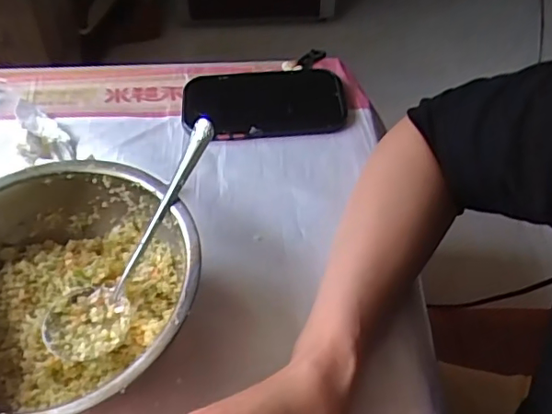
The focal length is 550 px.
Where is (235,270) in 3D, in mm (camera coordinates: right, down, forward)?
(-32, 49, 427)

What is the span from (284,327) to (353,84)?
0.276 meters

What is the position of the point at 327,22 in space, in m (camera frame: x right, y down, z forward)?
(0.190, -0.674, 2.024)

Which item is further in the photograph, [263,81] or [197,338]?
[263,81]

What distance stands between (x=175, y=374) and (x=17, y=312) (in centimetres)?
11.7

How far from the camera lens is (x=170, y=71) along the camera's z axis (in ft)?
1.923

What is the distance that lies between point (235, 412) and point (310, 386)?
46 millimetres

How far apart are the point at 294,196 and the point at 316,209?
0.076ft

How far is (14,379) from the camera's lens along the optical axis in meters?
0.370

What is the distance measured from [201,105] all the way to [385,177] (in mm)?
213

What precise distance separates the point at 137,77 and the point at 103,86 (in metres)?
0.036

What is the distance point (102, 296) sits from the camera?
37.7 cm

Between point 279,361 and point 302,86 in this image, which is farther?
point 302,86

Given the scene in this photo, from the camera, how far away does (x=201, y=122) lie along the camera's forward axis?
0.372 meters

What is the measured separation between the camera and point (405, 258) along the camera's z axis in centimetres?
38.6

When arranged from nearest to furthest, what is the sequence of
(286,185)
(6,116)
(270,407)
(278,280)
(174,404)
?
1. (270,407)
2. (174,404)
3. (278,280)
4. (286,185)
5. (6,116)

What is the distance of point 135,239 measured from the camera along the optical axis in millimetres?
421

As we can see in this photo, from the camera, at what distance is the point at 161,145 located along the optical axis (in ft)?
1.726

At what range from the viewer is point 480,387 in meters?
0.576

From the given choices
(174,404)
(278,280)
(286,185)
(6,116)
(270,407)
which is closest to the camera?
(270,407)

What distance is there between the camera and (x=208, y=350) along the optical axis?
0.386m

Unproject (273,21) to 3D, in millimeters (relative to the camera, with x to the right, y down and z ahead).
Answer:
(-8, -665, 1989)

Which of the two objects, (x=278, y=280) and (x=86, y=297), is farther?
(x=278, y=280)
